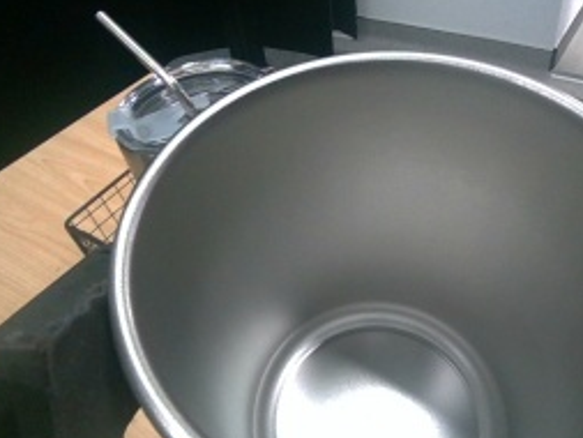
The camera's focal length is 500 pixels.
Prompt: From the camera, how far is point (360, 250), in millimetres?
Response: About 110 millimeters from the camera.

Prompt: How far back from the lens is point (491, 310), in millimetres?
Response: Depth: 99 millimeters.

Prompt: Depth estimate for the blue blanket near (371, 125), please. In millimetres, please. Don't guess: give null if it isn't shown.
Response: null

Prompt: Point to the empty steel tumbler. Don't guess: give null if it isn't shown.
Response: (413, 296)

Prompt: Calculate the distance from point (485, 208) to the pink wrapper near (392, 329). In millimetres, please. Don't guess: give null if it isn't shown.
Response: null

